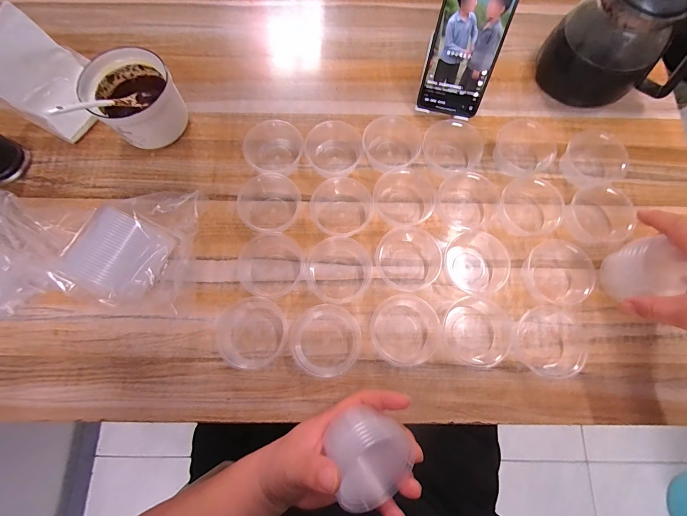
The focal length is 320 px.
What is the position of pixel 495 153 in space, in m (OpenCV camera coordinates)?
(0.193, -0.132, 0.401)

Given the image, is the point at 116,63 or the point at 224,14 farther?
the point at 224,14

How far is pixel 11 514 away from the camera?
2.404 feet

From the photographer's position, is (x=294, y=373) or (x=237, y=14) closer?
(x=294, y=373)

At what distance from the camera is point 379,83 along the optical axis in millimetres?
435

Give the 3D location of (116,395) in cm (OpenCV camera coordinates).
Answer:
(-23.3, 14.1, 32.5)

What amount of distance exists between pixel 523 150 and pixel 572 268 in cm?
15.8

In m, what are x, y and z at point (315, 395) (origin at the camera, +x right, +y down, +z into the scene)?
(-0.029, 0.142, 0.327)

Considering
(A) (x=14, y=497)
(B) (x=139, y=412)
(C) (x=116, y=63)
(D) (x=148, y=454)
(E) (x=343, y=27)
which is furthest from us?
(D) (x=148, y=454)

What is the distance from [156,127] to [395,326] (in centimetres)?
35.4

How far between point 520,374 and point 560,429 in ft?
2.90

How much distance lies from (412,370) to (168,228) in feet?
0.98

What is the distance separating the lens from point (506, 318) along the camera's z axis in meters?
0.35

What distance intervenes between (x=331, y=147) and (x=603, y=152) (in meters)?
0.34

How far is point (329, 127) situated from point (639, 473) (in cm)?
132.0

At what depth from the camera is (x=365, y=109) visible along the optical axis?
42.6cm

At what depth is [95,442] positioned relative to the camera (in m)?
0.93

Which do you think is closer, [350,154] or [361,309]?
[361,309]

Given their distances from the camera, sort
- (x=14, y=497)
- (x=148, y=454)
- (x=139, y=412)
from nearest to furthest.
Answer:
1. (x=139, y=412)
2. (x=14, y=497)
3. (x=148, y=454)

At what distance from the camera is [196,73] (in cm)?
43.4

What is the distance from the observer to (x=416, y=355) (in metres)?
0.34

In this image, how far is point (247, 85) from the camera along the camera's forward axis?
0.43m

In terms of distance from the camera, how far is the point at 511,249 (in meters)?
0.37
